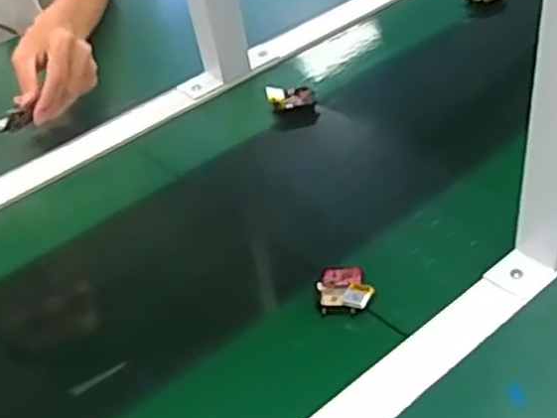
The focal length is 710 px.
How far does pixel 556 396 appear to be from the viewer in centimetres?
44.3

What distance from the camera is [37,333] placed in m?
1.112

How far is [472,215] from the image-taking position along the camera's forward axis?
0.606 m

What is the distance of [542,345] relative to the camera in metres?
0.475

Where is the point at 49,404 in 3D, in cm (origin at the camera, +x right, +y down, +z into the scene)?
(-35.9, 31.1, 113.2)

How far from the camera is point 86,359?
114.8 centimetres

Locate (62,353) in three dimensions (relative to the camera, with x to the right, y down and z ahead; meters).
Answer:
(-0.334, 0.229, 1.125)

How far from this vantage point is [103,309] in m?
1.172

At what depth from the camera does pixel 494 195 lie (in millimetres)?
619

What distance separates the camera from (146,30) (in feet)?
3.493

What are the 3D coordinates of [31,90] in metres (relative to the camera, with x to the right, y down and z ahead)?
(-0.241, -0.113, 0.748)

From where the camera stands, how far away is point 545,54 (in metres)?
0.444
